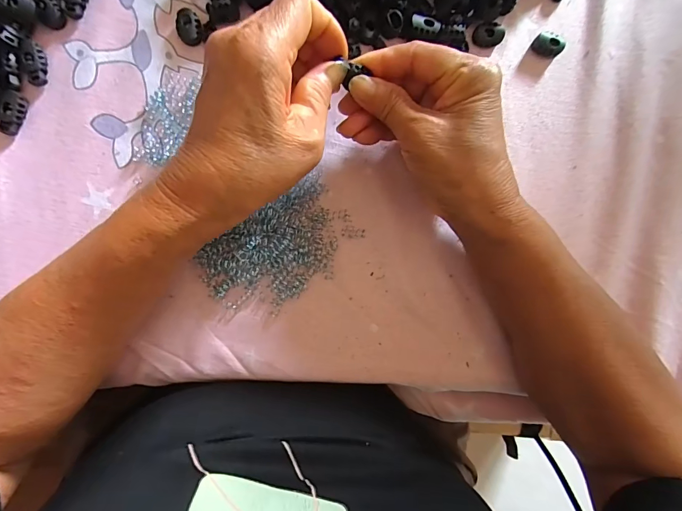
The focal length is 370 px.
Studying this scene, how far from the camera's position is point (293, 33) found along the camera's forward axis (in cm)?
18.3

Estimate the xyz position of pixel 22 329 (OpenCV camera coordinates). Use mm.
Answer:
(-168, 39, 197)

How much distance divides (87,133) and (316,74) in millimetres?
175

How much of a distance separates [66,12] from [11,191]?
131 millimetres

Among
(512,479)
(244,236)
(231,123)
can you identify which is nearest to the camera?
(231,123)

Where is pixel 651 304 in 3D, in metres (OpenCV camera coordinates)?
(0.242, 0.038, 0.290)

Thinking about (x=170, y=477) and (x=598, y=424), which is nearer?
(x=170, y=477)

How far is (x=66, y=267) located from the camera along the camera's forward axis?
0.640ft

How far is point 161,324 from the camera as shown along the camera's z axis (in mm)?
271

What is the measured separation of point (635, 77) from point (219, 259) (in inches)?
13.86

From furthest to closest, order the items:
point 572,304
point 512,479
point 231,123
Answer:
point 512,479 > point 572,304 > point 231,123

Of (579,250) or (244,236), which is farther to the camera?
(579,250)

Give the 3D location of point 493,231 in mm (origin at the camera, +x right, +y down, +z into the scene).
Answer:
(92, -14, 226)

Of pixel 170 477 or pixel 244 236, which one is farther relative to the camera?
pixel 244 236

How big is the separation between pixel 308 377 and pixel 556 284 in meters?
0.181

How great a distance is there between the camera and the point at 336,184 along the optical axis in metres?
0.280

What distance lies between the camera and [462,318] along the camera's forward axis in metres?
0.289

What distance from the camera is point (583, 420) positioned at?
0.245 meters

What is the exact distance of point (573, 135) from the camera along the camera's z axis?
0.293m

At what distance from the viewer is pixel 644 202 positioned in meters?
0.296

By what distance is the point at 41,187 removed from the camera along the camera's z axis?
0.863ft

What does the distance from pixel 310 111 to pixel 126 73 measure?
0.159m

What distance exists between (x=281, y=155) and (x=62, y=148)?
18.4cm
